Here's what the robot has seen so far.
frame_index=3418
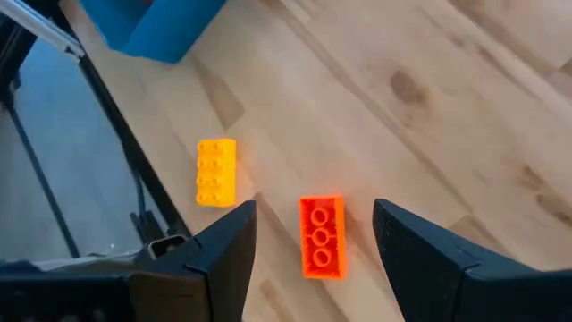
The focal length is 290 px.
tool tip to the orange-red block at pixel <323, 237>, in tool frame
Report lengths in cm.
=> Right 1.5 centimetres, down 8.3 centimetres, forward 10.1 centimetres.
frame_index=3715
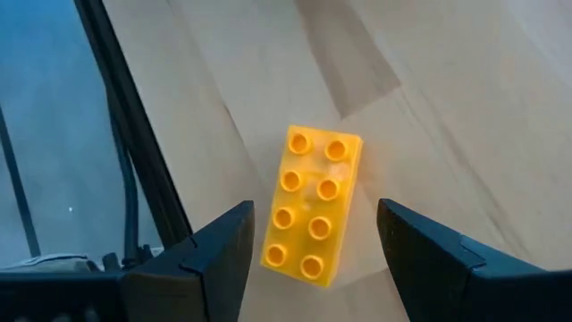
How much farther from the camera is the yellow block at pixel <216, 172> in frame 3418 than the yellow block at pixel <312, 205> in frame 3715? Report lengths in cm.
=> 15.3 centimetres.
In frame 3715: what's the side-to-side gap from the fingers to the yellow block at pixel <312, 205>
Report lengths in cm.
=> Left 0.2 centimetres.
